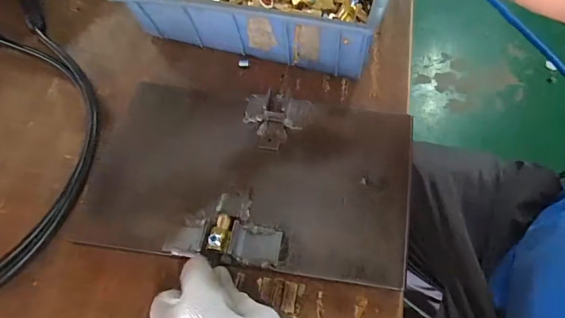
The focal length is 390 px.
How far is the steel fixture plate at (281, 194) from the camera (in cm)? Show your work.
Opposite edges: (95, 162), (408, 207)
Physical size ≈ 29.9 cm
Size in pixels = √((408 − 95)² + (207 − 162)²) = 316 px
Distance from the camera = focal length × physical size ÷ size in pixels = 390 × 29.9 ÷ 316 = 36.9 cm
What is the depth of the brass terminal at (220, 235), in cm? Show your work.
Opposite edges: (223, 213), (215, 251)
Physical size ≈ 3.2 cm
Size in pixels = √((223 − 215)² + (251 − 213)²) = 39 px
Distance from the camera = focal length × physical size ÷ size in pixels = 390 × 3.2 ÷ 39 = 32.0 cm
